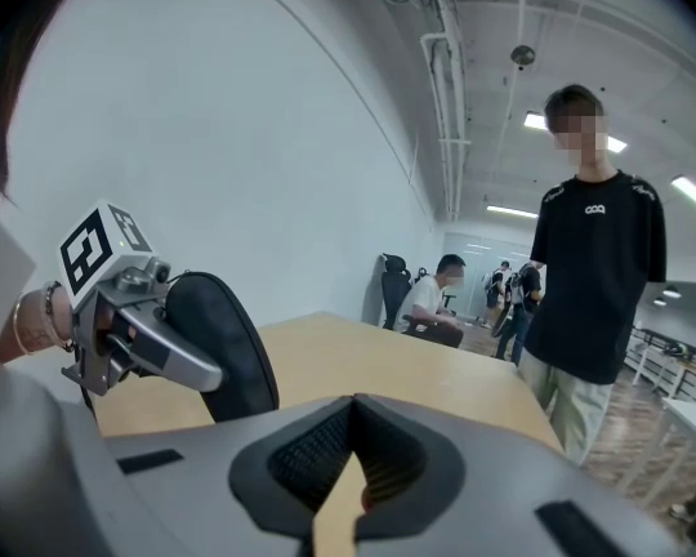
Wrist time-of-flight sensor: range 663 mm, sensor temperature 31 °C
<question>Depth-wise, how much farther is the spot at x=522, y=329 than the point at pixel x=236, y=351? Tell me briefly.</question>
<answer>The spot at x=522, y=329 sits 1.51 m further back.</answer>
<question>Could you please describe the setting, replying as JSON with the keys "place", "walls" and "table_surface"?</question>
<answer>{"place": "large indoor room", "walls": "white", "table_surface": "light wood-coloured"}</answer>
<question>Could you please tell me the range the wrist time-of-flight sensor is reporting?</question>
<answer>663 mm</answer>
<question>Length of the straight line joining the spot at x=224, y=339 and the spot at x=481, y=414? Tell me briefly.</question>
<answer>Roughly 0.55 m.</answer>
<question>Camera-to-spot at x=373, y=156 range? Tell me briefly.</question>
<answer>1.32 m or so.</answer>
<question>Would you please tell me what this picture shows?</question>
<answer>A wide-angle view from a gripper over a light wood-coloured table shows another gripper with a black-and-white marker cube holding a black object on the left, while a person in a black T-shirt stands on the right and other people are in the background of a white room.</answer>
